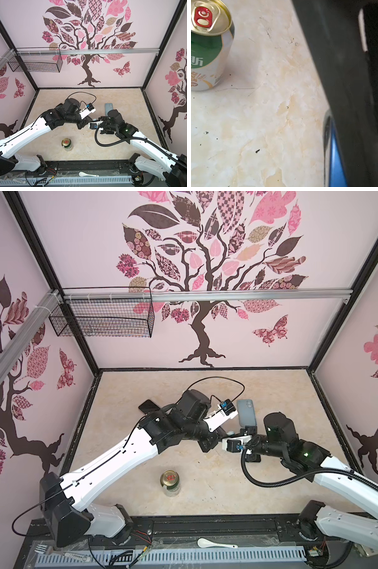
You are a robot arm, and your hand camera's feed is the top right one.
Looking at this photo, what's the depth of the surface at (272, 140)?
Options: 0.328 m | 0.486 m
0.328 m
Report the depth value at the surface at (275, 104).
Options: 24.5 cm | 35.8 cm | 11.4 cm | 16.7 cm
35.8 cm
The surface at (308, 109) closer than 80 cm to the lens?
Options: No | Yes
Yes
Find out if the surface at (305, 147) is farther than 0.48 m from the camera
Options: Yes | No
No
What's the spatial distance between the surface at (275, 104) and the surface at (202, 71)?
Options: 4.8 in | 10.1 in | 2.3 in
4.8 in
